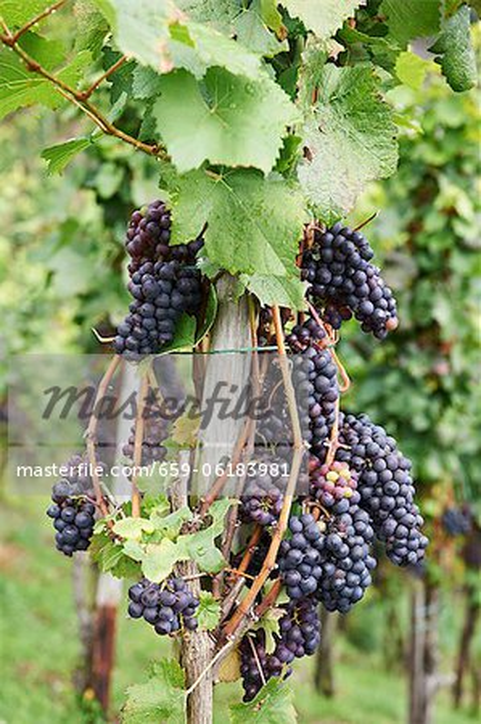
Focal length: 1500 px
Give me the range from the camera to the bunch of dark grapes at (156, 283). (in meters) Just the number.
1.34
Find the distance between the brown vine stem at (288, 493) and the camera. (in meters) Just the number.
1.31
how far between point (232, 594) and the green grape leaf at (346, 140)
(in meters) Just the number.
0.41
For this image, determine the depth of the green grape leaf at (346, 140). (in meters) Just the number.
1.31
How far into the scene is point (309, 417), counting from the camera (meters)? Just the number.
1.36
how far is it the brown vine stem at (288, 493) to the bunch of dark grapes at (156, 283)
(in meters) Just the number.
0.22
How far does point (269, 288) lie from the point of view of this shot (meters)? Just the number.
1.31
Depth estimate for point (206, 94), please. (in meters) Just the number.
1.21
